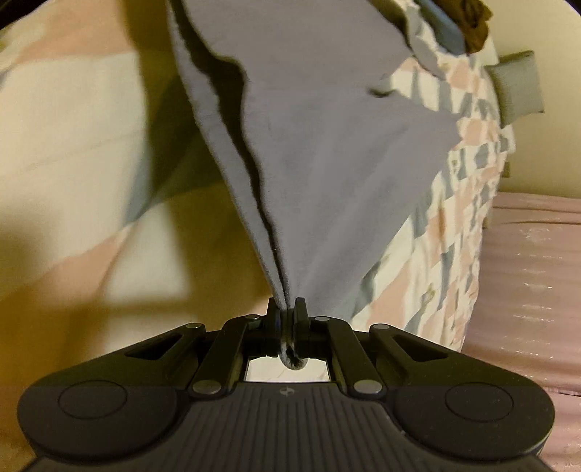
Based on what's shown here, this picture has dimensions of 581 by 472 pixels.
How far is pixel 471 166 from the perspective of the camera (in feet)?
2.886

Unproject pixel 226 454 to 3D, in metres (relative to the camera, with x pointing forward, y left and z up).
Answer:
(0.038, 0.011, -0.038)

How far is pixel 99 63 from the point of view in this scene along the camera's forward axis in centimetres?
10.9

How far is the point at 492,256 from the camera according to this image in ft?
5.237

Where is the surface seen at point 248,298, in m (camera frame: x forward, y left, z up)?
(0.211, 0.031, -0.042)

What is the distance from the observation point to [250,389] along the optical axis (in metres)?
0.056

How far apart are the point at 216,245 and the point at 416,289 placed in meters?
0.428

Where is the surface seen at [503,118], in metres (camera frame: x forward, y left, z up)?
(1.124, -1.321, 0.779)

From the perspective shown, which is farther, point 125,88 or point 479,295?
point 479,295

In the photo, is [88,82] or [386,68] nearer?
[88,82]

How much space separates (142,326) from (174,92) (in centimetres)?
15.6

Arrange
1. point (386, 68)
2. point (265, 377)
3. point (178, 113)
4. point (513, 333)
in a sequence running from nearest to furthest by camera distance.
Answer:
point (178, 113)
point (265, 377)
point (386, 68)
point (513, 333)

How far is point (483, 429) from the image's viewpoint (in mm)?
35

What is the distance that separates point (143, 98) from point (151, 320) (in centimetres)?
14.5

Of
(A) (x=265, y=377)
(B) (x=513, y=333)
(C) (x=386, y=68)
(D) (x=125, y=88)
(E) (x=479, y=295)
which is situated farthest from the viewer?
(E) (x=479, y=295)

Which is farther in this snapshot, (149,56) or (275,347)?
(149,56)

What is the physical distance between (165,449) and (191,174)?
0.165 metres

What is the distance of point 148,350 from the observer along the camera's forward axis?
65mm

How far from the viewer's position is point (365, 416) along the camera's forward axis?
48 millimetres

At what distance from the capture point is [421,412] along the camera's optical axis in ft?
0.153

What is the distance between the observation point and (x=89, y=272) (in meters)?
0.135

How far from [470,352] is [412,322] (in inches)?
54.90

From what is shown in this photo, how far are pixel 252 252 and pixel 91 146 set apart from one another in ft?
0.465
